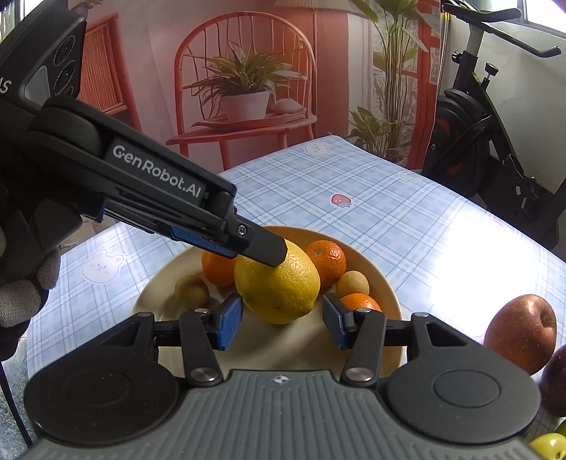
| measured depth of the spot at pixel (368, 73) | 71.3 centimeters. |
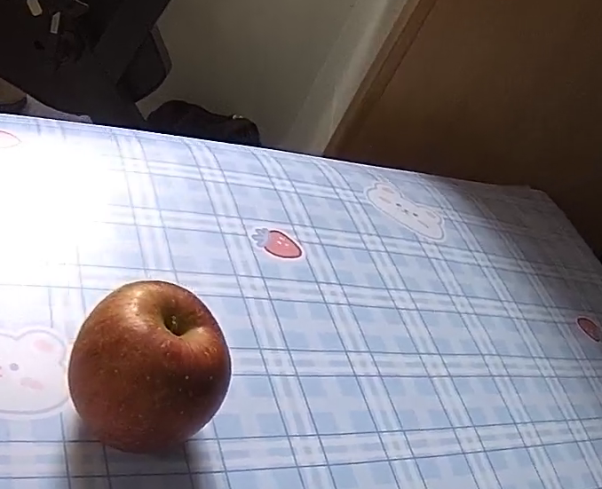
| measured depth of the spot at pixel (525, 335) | 42.4 centimeters. |
